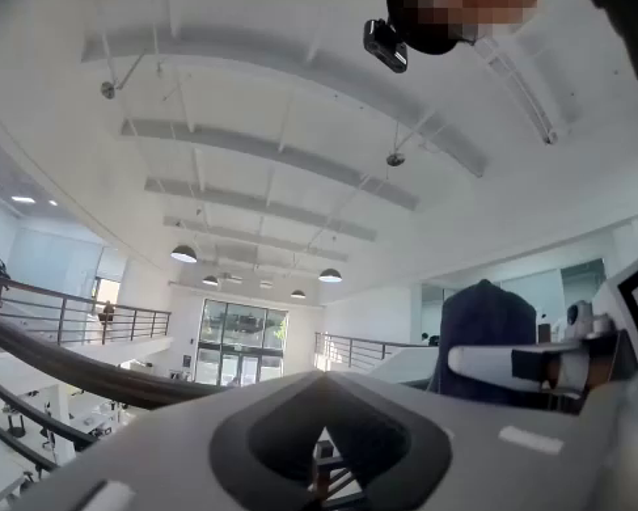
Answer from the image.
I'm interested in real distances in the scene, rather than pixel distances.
**Question:** How far is point (x=252, y=378) away from point (x=385, y=341)?
**Answer:** 4.28 m

**Question:** How far is point (x=298, y=360) away from point (x=256, y=172)?
**Answer:** 5.08 m

**Question:** How far is point (x=389, y=290) away from point (x=328, y=240)?
**Answer:** 1.65 m

**Question:** camera-to-point (x=256, y=172) minus camera-to-point (x=232, y=138)?
**Answer:** 0.55 m

**Question:** I want the one farther from the camera, point (x=252, y=378) or point (x=389, y=290).
**Answer:** Point (x=252, y=378)

**Question:** How much further from the lens than point (x=328, y=240) is point (x=298, y=360)?
**Answer:** 1.17 m

**Question:** Is point (x=385, y=341) less than 1 m out from the lens? Return a boolean.
**Answer:** False

